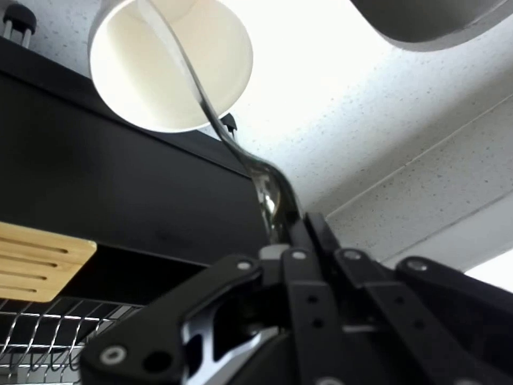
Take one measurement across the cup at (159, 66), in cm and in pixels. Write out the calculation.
Actual size ≈ 8.7 cm
Edge pixels: (90, 66), (252, 66)
Size in pixels = 252 − 90 = 162 px
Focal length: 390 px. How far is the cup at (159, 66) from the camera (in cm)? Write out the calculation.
Distance from the camera = focal length × actual size / size in pixels = 390 × 8.7 / 162 = 20.9 cm
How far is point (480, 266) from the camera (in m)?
0.425
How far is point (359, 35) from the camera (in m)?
0.357
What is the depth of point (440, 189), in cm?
49.7
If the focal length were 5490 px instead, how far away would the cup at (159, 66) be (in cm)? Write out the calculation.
Distance from the camera = focal length × actual size / size in pixels = 5490 × 8.7 / 162 = 294.8 cm
